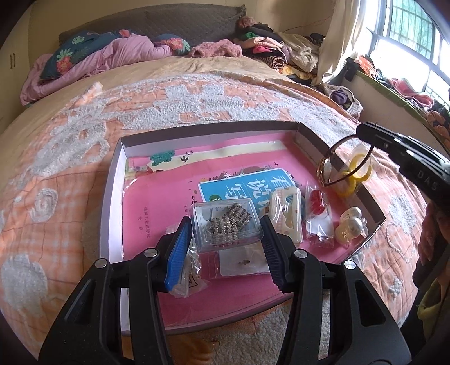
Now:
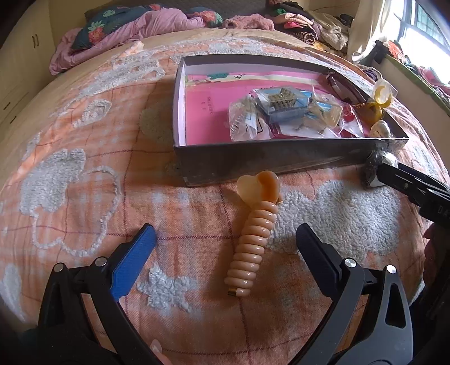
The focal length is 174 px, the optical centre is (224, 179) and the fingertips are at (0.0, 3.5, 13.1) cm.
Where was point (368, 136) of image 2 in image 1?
[336, 230]
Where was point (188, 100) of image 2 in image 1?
[125, 211]
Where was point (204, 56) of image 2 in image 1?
[146, 130]
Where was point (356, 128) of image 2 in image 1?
[324, 220]
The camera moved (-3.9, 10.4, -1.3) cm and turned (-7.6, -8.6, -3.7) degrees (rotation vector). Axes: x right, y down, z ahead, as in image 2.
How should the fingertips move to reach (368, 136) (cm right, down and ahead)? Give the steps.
In image 1: (336, 230)
Lens distortion: too large to triangulate
Estimated depth ≈ 16.1 cm
Right of the camera ≈ 18.6 cm
Down from the camera ≈ -5.5 cm
Offset = (right, down, depth) - fingertips = (18.6, -5.5, 16.1) - (0.0, 3.5, 13.1) = (18.6, -9.0, 3.0) cm
Between the fingers? no
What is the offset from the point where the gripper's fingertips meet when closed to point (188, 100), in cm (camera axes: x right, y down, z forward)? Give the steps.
In image 1: (125, 211)
Lens distortion: too large to triangulate
Estimated depth ≈ 19.7 cm
Right of the camera ≈ -4.4 cm
Down from the camera ≈ -9.8 cm
Offset = (right, down, depth) - fingertips = (-4.4, -9.8, 19.7) - (0.0, 3.5, 13.1) = (-4.4, -13.3, 6.6) cm
Between the fingers? no
